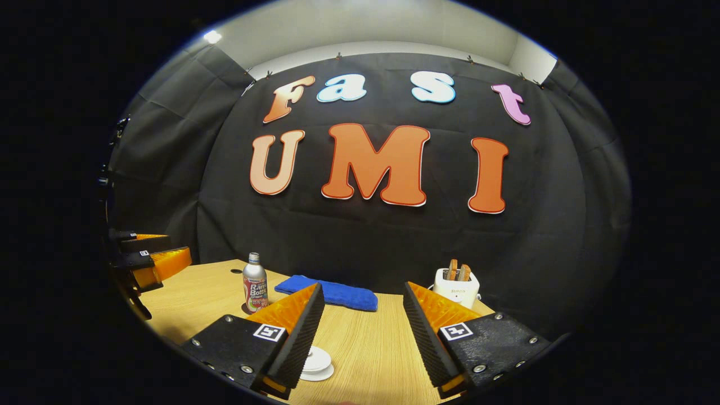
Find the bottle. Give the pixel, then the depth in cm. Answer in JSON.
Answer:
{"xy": [254, 284], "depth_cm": 33.4}

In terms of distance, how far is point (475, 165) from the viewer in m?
0.508

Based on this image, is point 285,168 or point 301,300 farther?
point 285,168

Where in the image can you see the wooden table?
(365,343)

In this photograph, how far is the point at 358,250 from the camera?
61.6cm

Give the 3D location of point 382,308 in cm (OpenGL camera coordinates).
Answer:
(6.8, -38.2, -50.7)

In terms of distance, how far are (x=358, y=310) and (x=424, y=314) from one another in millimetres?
487

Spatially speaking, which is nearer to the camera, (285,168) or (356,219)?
(356,219)

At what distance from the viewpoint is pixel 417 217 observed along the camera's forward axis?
22.21 inches

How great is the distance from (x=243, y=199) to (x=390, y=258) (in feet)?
2.367

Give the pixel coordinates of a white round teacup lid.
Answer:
(316, 360)

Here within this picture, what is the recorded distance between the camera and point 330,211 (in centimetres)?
63.2

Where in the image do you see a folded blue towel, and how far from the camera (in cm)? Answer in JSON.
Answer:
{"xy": [332, 292], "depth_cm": 56.3}

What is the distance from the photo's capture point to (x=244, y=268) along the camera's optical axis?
347mm

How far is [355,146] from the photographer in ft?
1.980

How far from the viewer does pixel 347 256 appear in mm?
626

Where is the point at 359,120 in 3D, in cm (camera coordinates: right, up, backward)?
(-1.0, 37.4, -60.9)

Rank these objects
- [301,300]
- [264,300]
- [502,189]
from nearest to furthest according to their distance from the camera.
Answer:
[301,300], [264,300], [502,189]

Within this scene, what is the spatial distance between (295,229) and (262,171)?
1.089ft

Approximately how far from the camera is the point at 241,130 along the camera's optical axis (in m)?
0.740

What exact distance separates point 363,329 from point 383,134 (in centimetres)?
69.7
